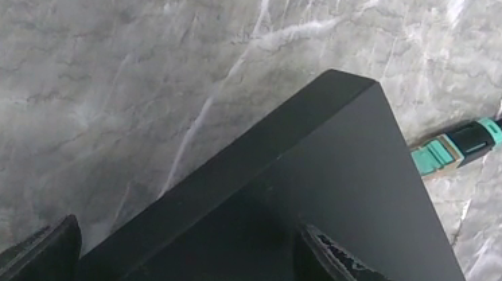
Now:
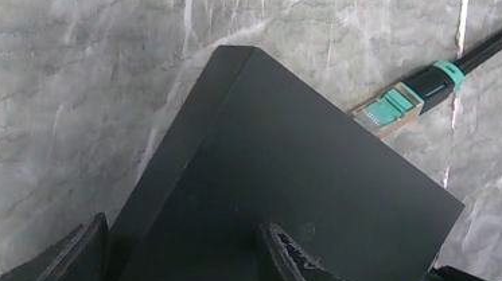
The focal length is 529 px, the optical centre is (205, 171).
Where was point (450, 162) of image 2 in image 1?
[472, 195]
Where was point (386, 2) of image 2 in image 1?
[451, 27]
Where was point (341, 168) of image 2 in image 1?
[381, 176]
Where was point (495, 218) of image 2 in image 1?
[501, 259]
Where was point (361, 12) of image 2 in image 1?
[426, 32]
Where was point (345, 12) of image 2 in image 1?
[411, 28]
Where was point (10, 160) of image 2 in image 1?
[67, 98]
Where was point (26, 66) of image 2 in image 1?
[104, 9]
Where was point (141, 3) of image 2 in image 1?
out of view
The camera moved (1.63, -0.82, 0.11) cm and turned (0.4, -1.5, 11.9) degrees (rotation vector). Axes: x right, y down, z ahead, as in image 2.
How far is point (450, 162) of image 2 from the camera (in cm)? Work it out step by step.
Match in image 1: (472, 195)
Lens distortion: small
Without the rotation = (472, 195) rotated by (-0.4, 1.5, -11.9) degrees = (489, 141)
Disparity in x = 489 − 450 = 39 px
Pixels from centre = 489 − 205 = 284 px
Depth = (focal length × move right − pixels from centre × move ahead) / disparity = (529 × 1.63 − 284 × 0.11) / 39 = (862.27 − 31.24) / 39 = 831.03 / 39 = 21.3 cm
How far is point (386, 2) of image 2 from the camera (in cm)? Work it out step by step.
Match in image 1: (451, 27)
Lens distortion: small
Without the rotation = (451, 27) rotated by (-0.4, 1.5, -11.9) degrees = (432, -20)
Disparity in x = 432 − 386 = 46 px
Pixels from centre = 432 − 205 = 227 px
Depth = (focal length × move right − pixels from centre × move ahead) / disparity = (529 × 1.63 − 227 × 0.11) / 46 = (862.27 − 24.97) / 46 = 837.3 / 46 = 18.2 cm
